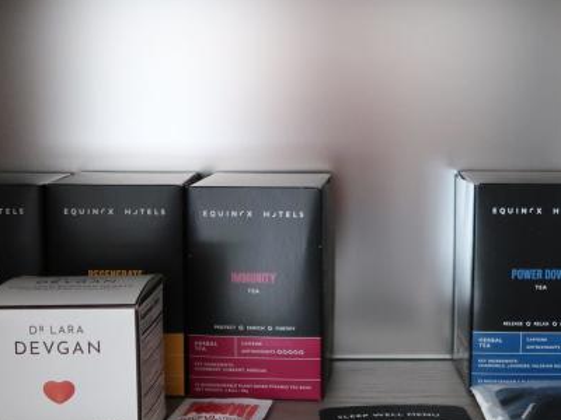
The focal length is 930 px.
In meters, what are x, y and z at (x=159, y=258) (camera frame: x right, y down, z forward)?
(-0.11, 0.04, 0.82)

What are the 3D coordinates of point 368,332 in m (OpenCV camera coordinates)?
(0.09, 0.13, 0.98)

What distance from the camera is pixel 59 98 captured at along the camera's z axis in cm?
98

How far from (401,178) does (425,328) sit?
0.53ft

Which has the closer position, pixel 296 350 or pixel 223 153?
pixel 296 350

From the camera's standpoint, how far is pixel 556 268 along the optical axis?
2.69 ft

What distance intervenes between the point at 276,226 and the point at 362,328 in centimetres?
23

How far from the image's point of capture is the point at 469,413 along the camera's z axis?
79 cm

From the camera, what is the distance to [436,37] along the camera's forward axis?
95cm

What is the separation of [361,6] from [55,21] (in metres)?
0.31

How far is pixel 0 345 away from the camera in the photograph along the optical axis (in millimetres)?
686

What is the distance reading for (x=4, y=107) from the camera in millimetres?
982

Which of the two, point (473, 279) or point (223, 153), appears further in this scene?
point (223, 153)

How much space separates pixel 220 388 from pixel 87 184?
0.22m

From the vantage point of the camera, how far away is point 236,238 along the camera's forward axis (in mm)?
812

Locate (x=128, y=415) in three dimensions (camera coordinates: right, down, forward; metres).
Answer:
(-0.11, 0.15, 0.69)

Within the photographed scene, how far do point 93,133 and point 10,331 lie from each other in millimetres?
340

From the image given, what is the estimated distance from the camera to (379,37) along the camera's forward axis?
0.95 m

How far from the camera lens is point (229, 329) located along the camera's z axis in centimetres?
83

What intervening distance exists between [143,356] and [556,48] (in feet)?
1.75
